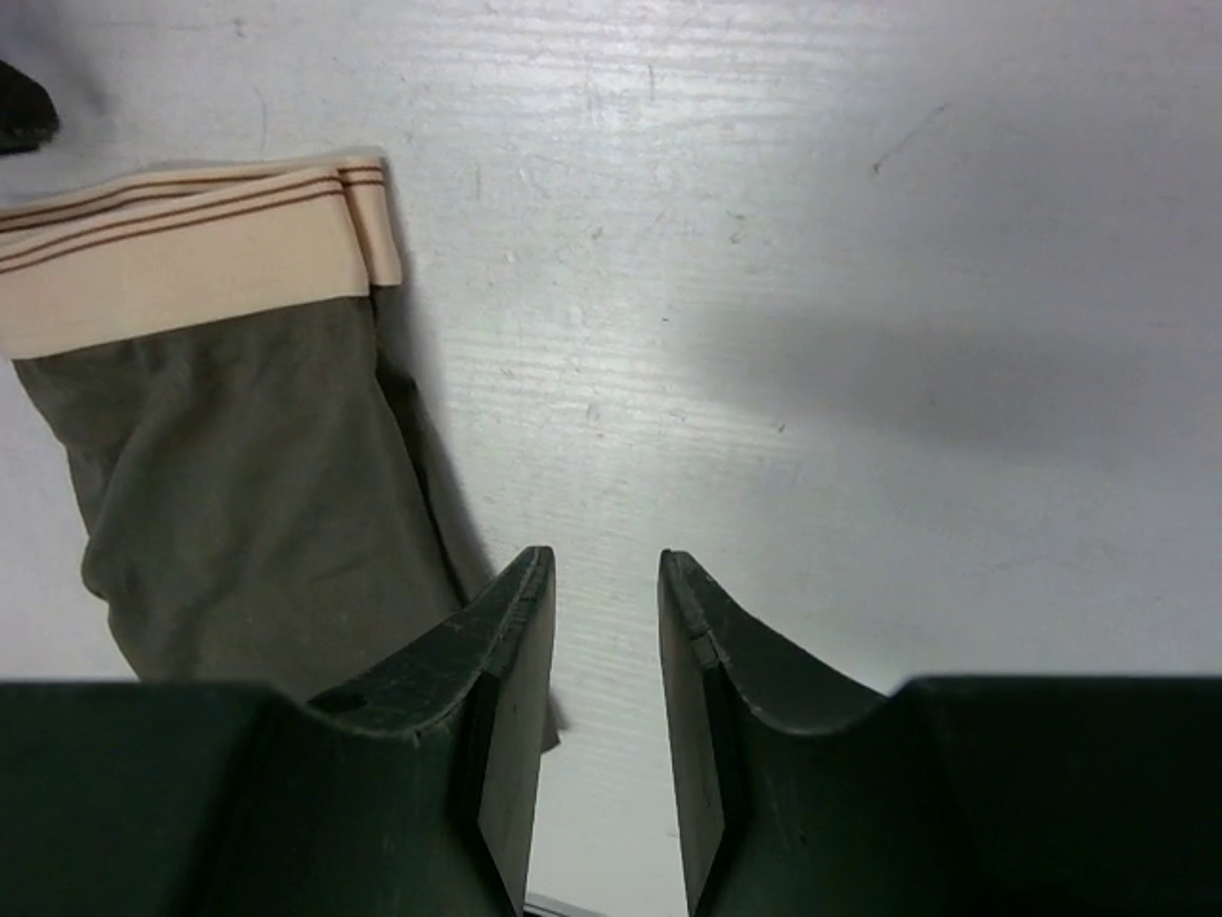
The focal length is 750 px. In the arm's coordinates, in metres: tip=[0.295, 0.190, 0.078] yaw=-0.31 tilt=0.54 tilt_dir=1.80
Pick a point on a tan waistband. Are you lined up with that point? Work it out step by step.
Tan waistband: pixel (134, 256)
Where the gripper would land: (673, 421)
Offset right in the image ≈ -0.174 m
Offset up in the image ≈ 0.040 m
Image right, in the arm's axes = (cos(yaw), sin(yaw)) = (cos(-0.31), sin(-0.31)) = (0.952, -0.305)
Image up, in the arm's axes = (-sin(yaw), cos(yaw)) = (0.305, 0.952)
Move = offset right * image right + offset up * image up = -0.174 * (0.952, -0.305) + 0.040 * (0.305, 0.952) = (-0.153, 0.091) m
New position = tip + move = (0.295, 0.190) + (-0.153, 0.091) = (0.142, 0.281) m
Length of the move = sqrt((-0.153)^2 + 0.091^2) = 0.178 m
Lined up (within 0.02 m)? 0.178 >= 0.02, so no
